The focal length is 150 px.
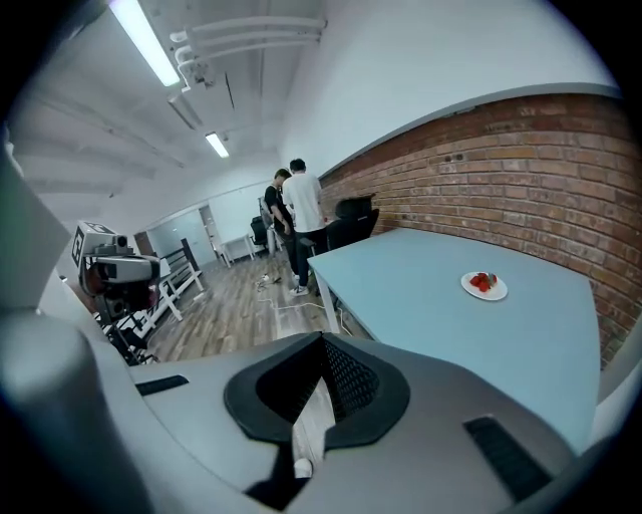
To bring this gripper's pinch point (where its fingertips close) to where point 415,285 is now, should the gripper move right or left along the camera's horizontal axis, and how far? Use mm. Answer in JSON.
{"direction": "right", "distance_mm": 329}

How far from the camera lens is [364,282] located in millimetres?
565

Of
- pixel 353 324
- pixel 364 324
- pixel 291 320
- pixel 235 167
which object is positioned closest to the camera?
pixel 364 324

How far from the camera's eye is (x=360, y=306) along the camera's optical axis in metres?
0.449

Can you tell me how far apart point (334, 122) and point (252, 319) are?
2254 mm

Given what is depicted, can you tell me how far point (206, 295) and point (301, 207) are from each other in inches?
94.91

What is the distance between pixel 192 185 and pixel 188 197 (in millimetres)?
328

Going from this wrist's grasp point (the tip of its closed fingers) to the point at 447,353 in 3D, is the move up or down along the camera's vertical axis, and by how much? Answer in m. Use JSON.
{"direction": "down", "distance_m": 0.153}

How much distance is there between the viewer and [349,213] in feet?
3.390

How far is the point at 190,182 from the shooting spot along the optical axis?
2.922 m

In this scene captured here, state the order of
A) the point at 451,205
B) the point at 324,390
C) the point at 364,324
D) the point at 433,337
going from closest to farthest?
1. the point at 433,337
2. the point at 364,324
3. the point at 451,205
4. the point at 324,390

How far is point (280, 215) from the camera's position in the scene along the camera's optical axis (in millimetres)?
2031

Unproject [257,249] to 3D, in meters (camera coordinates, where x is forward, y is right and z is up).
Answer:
(4.059, -1.819, 0.171)

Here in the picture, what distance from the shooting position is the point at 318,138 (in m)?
1.572

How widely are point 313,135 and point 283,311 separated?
2.214 metres

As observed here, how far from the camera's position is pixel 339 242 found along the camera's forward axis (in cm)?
113.7

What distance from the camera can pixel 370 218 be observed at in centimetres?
112.9

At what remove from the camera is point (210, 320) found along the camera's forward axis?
5.459ft

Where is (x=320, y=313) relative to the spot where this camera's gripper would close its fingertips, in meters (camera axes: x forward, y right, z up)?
(1.383, -0.008, -0.543)

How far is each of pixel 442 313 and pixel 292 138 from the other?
3.225 m

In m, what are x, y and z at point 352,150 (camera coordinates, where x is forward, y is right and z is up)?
(1.138, 0.264, 0.910)

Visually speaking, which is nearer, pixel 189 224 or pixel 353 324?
pixel 353 324

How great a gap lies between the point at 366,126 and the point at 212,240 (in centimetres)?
453.2

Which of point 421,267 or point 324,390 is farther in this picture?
point 324,390

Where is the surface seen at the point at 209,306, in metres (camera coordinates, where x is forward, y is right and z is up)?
(2.001, -1.781, -0.808)

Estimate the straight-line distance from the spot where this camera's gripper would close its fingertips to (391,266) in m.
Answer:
0.604

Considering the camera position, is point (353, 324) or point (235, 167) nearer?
point (353, 324)
